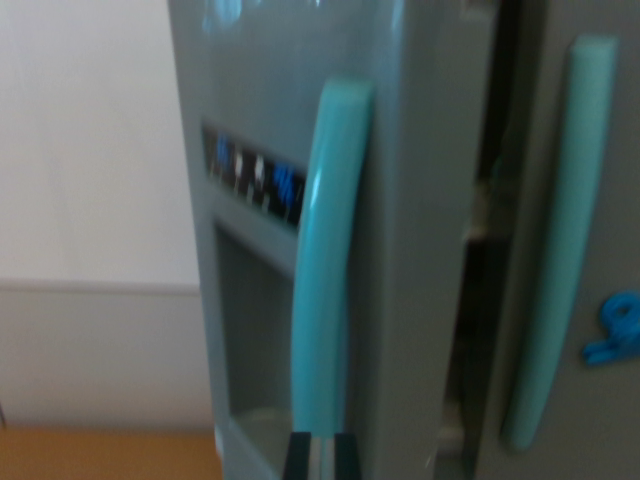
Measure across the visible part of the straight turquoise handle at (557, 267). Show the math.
Real size ≈ 25.4 cm
Endpoints: (525, 449), (599, 36)
Size in the image = √((599 − 525)² + (449 − 36)²) = 420 px
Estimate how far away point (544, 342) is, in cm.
35.4
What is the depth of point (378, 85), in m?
0.21
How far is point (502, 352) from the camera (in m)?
0.38
